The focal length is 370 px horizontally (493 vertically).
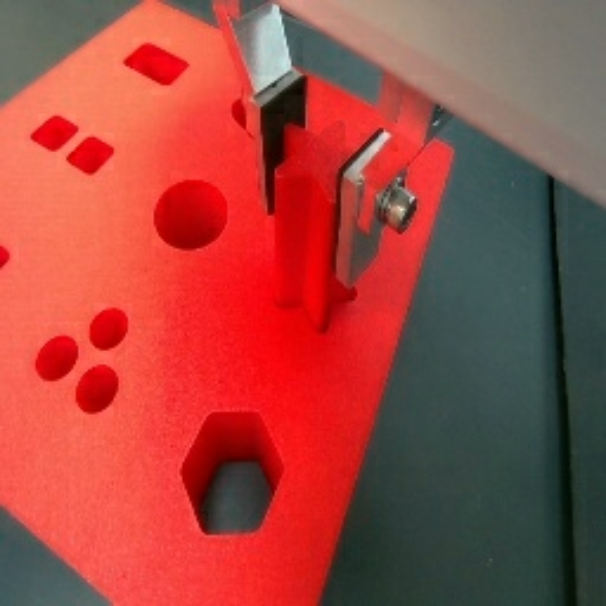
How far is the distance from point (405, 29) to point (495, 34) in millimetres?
18

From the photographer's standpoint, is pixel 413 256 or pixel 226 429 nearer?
pixel 226 429

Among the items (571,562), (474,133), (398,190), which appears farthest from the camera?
(474,133)

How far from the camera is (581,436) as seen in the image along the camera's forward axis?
191 mm

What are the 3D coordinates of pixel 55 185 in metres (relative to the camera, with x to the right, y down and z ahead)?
(-0.117, -0.043, 0.178)

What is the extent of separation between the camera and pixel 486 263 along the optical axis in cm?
25.1

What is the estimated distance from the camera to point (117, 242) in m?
0.169

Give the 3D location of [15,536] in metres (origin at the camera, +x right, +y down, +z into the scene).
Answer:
(-0.121, 0.075, 0.158)

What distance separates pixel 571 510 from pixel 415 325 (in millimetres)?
101

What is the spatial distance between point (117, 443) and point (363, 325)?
104mm

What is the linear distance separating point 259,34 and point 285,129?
0.024m

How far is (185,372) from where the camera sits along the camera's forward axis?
14.5 centimetres

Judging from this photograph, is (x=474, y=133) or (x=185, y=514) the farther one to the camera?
(x=474, y=133)

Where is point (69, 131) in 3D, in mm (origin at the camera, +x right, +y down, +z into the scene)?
(-123, -70, 199)

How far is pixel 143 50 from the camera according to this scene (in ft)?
0.769

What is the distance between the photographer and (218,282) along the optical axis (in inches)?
6.48

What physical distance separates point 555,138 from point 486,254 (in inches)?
8.20

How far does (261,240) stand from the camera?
17.6 centimetres

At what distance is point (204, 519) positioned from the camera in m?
0.162

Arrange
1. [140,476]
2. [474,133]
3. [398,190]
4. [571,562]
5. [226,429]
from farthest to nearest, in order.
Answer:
[474,133]
[571,562]
[226,429]
[140,476]
[398,190]

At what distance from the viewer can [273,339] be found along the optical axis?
0.154 metres

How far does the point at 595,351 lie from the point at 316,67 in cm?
26.5

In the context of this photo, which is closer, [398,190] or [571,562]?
[398,190]
